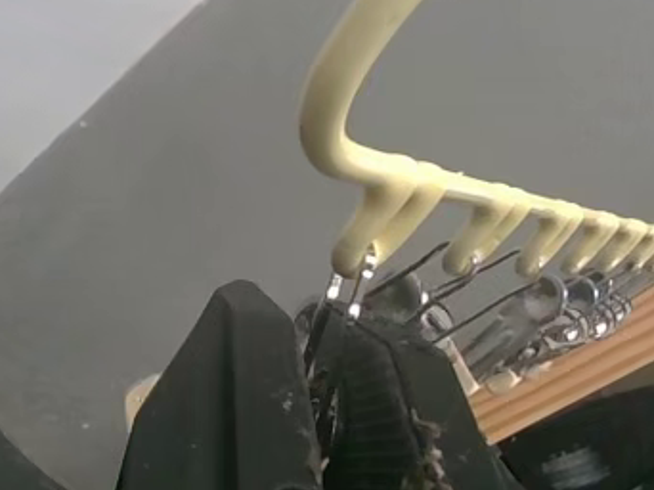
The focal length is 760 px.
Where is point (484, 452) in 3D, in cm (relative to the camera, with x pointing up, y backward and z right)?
(-1.9, -7.1, 1.4)

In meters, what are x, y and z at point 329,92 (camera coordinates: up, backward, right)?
(0.016, -0.082, 0.000)

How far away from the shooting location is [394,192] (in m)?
0.095

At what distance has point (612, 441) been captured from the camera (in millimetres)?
976

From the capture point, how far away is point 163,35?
3.403ft

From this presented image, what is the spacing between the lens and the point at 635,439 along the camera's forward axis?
97.2 cm

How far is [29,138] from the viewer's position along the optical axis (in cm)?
102.3

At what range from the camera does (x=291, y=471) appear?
63 mm

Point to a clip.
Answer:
[356, 303]

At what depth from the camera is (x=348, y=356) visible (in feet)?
0.273

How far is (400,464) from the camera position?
68mm
